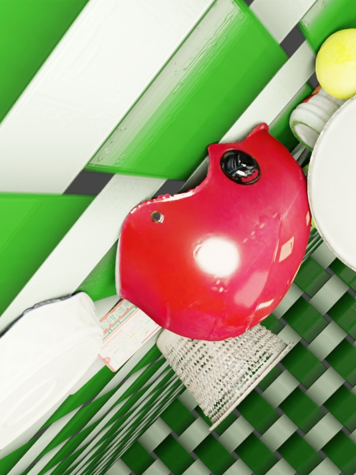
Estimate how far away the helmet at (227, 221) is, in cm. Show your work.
Edges: (120, 296), (292, 154)
Actual size ≈ 22.5 cm
Apparent size = √((292 − 120)² + (296 − 154)²) = 223 px
Focal length ≈ 600 px
Distance = focal length × actual size / apparent size = 600 × 22.5 / 223 = 60.5 cm
